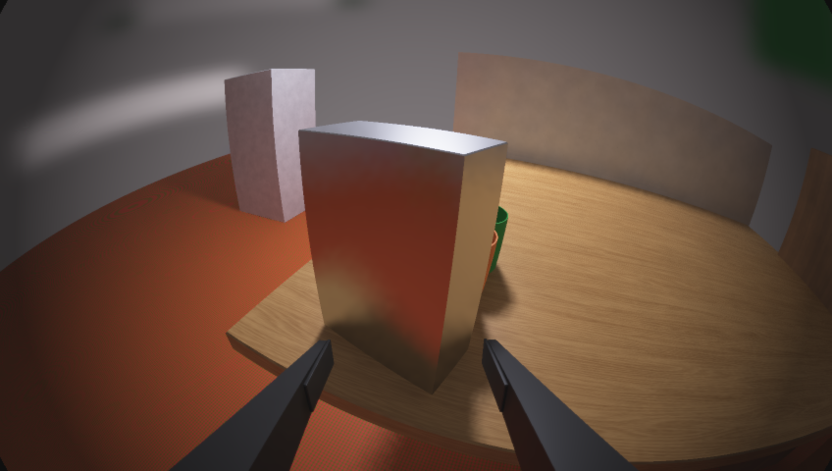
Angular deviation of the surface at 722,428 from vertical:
90 degrees
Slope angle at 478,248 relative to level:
90 degrees
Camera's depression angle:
28 degrees
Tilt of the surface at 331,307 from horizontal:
90 degrees
